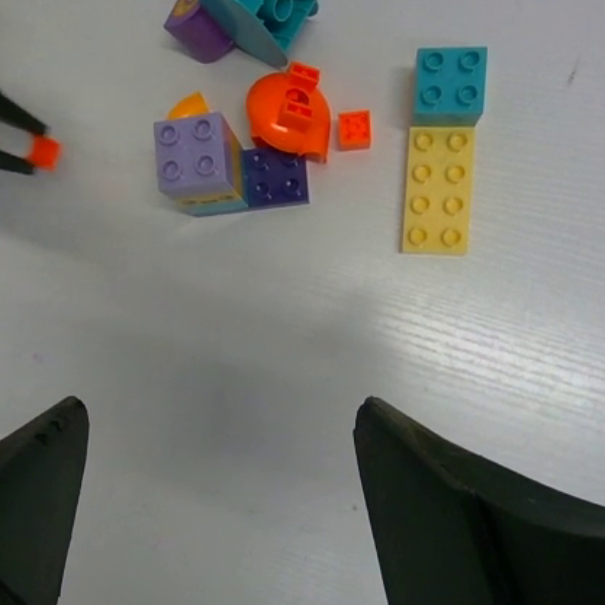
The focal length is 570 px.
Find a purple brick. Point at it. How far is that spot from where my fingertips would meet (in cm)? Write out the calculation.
Where the fingertips would meet: at (220, 411), depth ≈ 14.9 cm
Purple brick: at (276, 176), depth ≈ 30.1 cm
Forward = object depth − fingertip depth = 30.1 − 14.9 = 15.2 cm
Right of the fingertips ≈ 2.8 cm
Down from the fingertips ≈ -10.0 cm
Straight-line distance = √(forward² + right² + down²) = √(15.2² + 2.8² + (-10.0)²) = 18.4 cm
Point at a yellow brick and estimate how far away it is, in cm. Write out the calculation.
Position in the image: (441, 151)
Opposite edges: (434, 253), (442, 127)
Apparent size = √((442 − 434)² + (253 − 127)²) = 126 px
Actual size ≈ 6.3 cm
Distance = focal length × actual size ÷ apparent size = 570 × 6.3 ÷ 126 = 28.5 cm
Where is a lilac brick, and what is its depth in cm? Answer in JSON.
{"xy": [199, 150], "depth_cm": 25.2}
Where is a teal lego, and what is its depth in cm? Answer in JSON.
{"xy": [260, 6], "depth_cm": 26.9}
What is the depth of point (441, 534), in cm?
8.9
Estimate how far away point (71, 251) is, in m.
0.336
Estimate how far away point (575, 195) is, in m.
0.280
